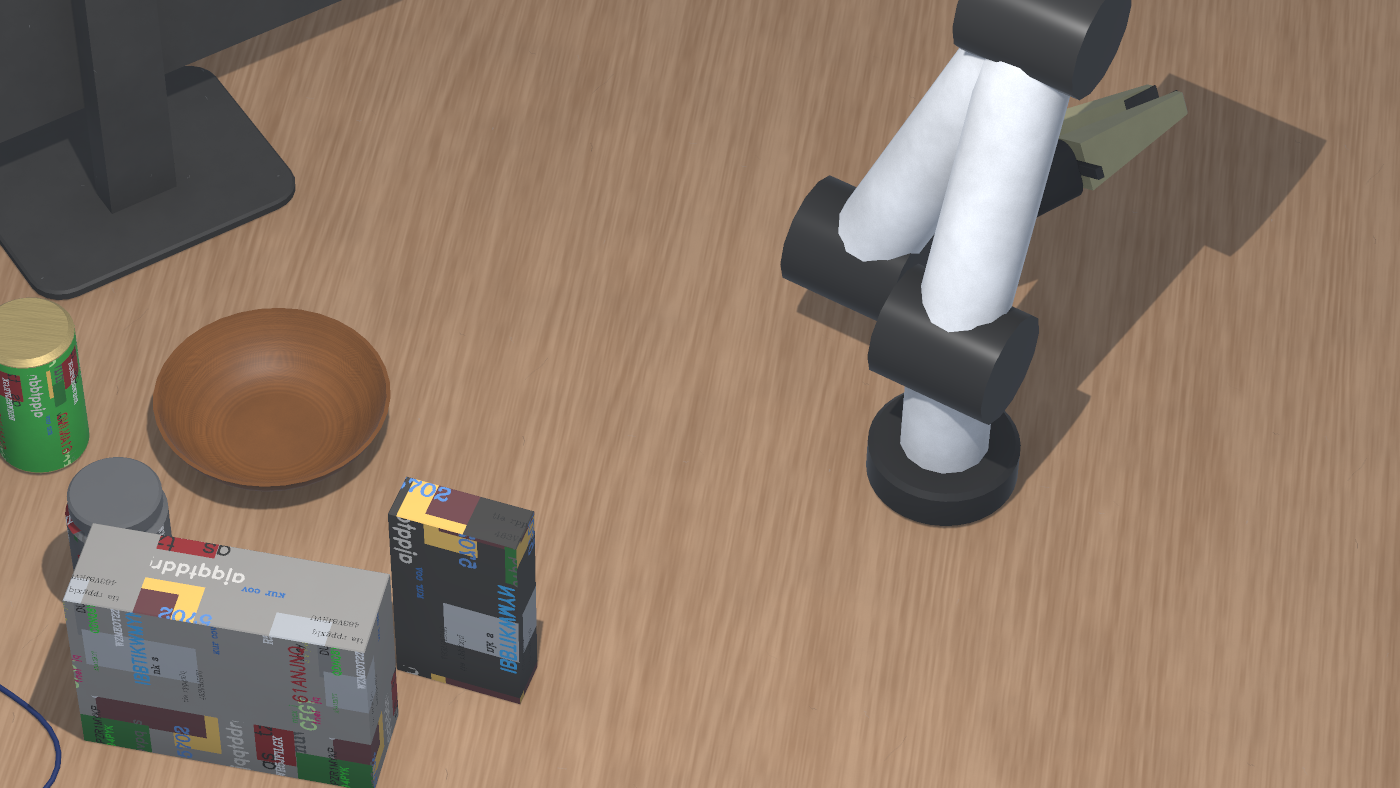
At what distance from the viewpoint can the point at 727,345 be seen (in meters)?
3.116

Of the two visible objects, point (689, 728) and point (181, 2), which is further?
point (181, 2)

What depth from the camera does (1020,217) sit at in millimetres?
2853

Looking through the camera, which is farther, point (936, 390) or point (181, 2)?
point (181, 2)

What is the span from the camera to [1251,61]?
3323 mm

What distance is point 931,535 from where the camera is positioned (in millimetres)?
3001

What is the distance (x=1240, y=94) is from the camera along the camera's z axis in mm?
3298

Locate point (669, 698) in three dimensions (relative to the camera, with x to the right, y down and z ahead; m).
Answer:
(-0.021, 0.209, 2.902)

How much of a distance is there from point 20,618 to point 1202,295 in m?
0.905

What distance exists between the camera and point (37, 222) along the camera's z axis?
10.408 ft

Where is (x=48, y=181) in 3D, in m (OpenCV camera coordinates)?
(-0.493, -0.161, 3.200)

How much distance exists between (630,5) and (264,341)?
1.522 ft

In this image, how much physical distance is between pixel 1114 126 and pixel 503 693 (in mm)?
625

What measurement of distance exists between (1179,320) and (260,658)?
782 millimetres

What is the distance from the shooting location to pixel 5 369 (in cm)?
293.8

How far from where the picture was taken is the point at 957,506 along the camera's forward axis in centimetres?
298.6
